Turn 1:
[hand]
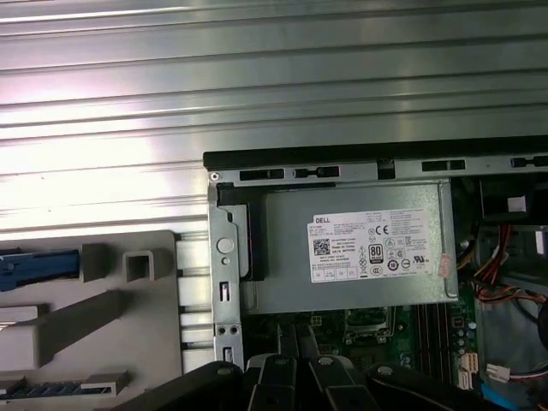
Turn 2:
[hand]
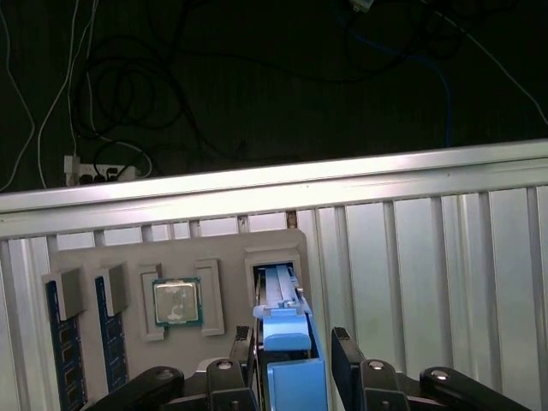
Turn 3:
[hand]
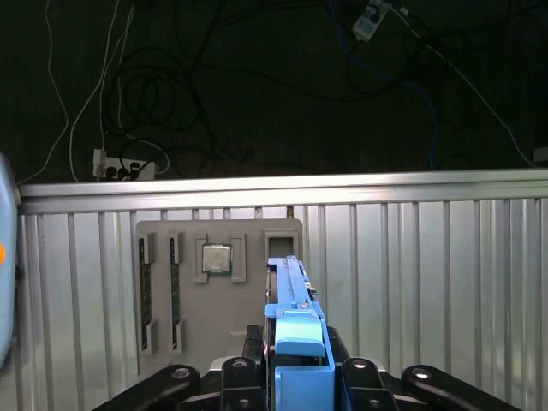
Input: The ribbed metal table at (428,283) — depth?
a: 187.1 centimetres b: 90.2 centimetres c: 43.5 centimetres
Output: c
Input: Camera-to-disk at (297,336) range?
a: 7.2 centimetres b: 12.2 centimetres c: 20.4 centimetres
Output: b
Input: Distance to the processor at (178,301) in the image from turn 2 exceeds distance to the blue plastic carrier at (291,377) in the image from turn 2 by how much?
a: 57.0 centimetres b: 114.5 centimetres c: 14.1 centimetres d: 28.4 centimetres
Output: c
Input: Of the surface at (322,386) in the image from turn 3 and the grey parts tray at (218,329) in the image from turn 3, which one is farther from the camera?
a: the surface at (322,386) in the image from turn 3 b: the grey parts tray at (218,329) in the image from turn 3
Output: b
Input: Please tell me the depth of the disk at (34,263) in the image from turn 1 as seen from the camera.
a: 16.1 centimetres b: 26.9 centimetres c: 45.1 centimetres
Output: b
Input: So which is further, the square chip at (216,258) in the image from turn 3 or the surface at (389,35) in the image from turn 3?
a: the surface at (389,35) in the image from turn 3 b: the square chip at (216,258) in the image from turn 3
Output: a
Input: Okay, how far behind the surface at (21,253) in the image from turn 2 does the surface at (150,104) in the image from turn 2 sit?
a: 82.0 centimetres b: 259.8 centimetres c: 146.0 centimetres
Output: a
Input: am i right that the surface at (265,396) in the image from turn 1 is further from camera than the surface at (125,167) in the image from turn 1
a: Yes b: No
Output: b
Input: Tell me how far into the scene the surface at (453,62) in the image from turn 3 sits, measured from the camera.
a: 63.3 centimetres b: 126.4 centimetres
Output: b
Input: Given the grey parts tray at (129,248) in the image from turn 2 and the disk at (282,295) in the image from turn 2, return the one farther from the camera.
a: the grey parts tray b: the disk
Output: a
